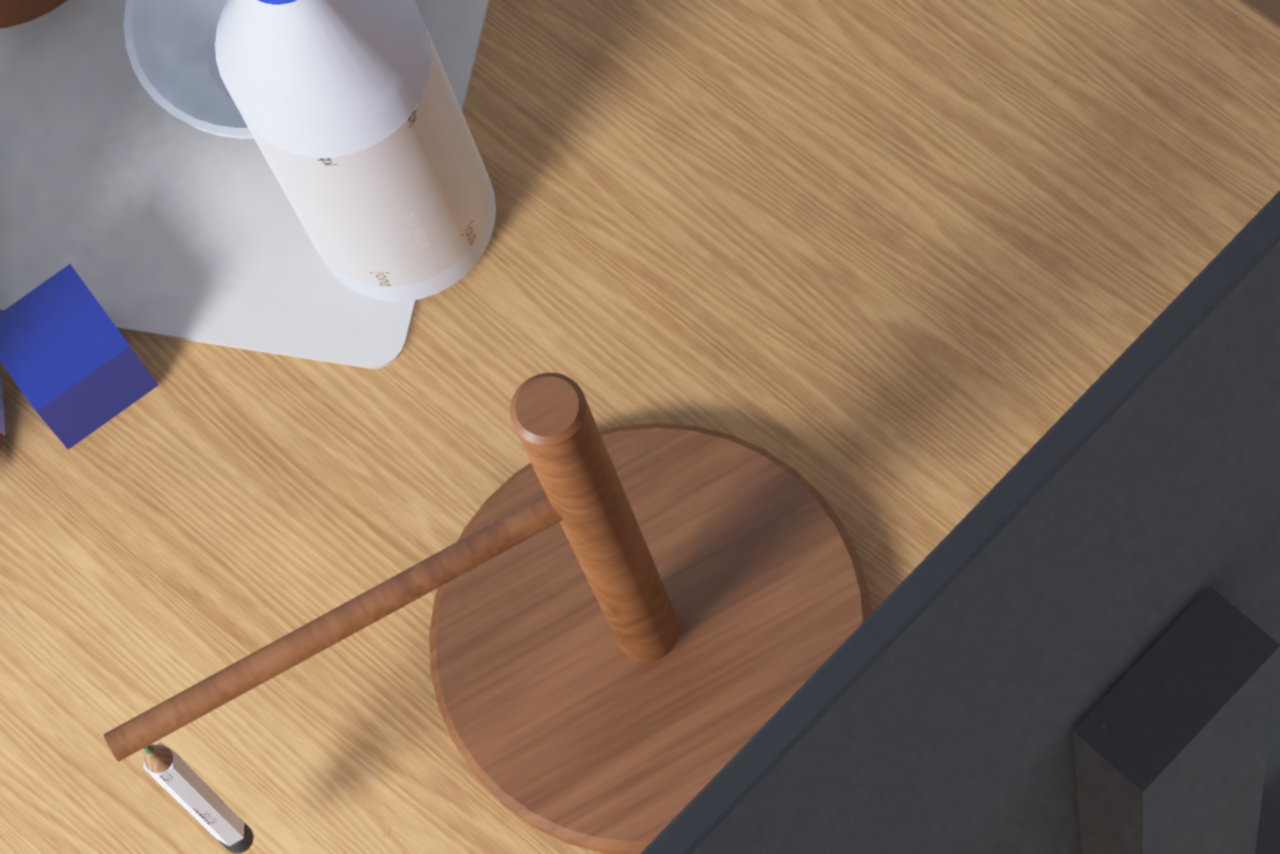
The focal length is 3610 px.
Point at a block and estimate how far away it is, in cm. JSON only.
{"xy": [70, 358], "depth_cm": 130.7}
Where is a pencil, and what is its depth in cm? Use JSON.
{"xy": [197, 798], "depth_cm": 118.1}
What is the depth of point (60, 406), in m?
1.310
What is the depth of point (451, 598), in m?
1.288
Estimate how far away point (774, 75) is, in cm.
135.7
